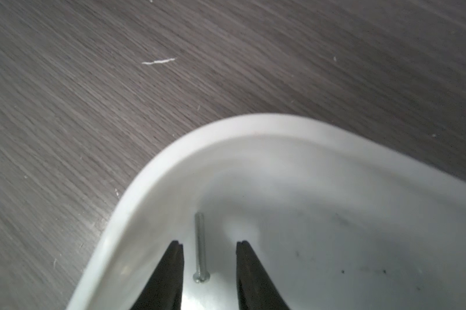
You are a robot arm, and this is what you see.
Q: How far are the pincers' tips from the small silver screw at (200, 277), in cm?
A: 2.6 centimetres.
